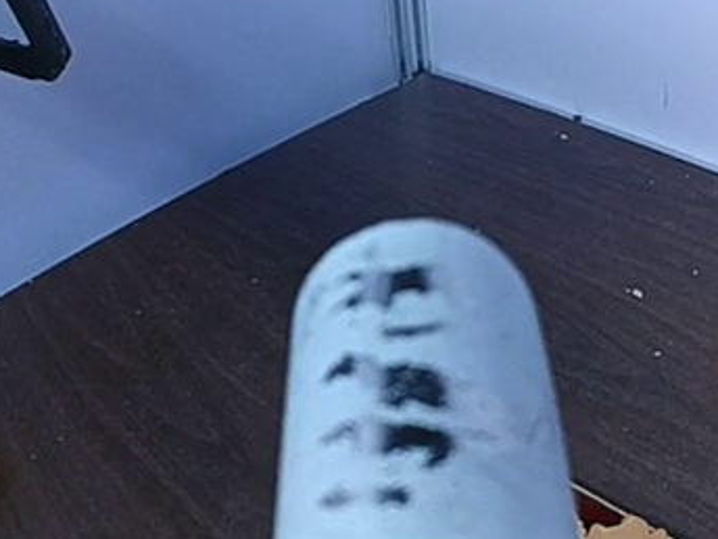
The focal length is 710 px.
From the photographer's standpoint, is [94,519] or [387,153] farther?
[387,153]

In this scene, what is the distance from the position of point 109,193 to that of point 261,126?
170 millimetres

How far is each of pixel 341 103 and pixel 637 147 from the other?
328 mm

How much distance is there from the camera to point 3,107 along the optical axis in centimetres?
52.1

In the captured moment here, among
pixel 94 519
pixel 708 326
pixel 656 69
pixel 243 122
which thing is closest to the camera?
pixel 94 519

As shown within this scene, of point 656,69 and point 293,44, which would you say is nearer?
point 656,69

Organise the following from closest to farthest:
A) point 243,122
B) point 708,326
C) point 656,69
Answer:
point 708,326 → point 656,69 → point 243,122

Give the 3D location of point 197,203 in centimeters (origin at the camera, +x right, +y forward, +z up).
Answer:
(-13.8, 59.1, 5.5)

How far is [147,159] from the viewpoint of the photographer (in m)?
0.63

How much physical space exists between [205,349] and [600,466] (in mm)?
251

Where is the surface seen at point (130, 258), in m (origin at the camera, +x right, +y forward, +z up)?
(-0.180, 0.539, 0.008)

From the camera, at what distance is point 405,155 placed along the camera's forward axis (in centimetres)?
61.0

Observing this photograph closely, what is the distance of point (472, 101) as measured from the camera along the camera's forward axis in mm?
679

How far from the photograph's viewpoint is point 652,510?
12.19 inches

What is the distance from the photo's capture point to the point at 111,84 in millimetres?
575

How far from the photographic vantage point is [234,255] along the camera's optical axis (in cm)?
52.3

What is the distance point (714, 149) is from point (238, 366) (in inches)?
17.03

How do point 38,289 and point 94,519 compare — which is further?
point 38,289

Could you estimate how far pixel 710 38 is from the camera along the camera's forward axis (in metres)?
0.50

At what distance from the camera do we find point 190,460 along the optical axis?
0.38 metres

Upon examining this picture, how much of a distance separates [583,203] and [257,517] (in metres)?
0.33

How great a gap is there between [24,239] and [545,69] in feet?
1.68

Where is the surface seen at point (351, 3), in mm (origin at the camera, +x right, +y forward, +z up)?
(-11, 708, 278)
